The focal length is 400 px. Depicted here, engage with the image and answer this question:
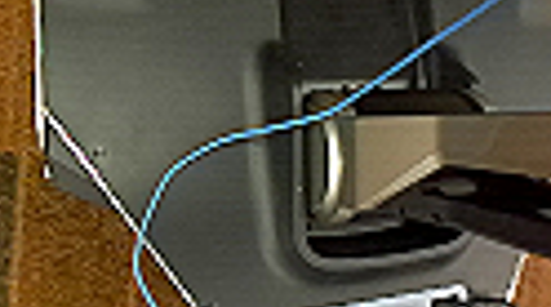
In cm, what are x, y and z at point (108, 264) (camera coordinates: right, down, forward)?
(-26.8, 17.9, 64.7)

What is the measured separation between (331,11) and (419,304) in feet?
1.110

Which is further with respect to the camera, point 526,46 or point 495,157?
point 526,46

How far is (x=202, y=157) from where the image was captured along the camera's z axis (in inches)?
14.55

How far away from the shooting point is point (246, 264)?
37.9 cm

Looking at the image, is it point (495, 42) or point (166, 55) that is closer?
point (166, 55)

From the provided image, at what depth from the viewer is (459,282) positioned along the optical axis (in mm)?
461

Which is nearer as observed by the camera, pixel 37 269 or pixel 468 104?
pixel 468 104

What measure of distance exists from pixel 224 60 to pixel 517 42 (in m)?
0.376

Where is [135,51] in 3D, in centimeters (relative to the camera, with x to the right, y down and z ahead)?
(-12.8, -9.4, 36.7)

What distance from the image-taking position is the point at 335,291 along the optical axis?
406 mm

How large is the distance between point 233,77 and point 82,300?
478 millimetres

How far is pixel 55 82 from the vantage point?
1.142 feet

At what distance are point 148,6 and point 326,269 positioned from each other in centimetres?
29.4

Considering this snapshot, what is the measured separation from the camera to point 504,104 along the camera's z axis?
1.629ft

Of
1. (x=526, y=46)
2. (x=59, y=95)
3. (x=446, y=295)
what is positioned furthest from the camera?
(x=526, y=46)

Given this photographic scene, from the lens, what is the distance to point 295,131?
0.356 meters

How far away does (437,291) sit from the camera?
0.446 meters

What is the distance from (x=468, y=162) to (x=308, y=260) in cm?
18.5

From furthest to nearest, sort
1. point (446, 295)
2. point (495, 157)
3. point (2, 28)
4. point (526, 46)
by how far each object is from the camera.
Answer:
1. point (2, 28)
2. point (526, 46)
3. point (446, 295)
4. point (495, 157)

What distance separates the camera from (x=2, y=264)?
0.603 metres

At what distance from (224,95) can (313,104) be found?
0.087 metres

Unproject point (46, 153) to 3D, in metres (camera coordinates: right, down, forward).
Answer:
(-0.202, 0.000, 0.353)
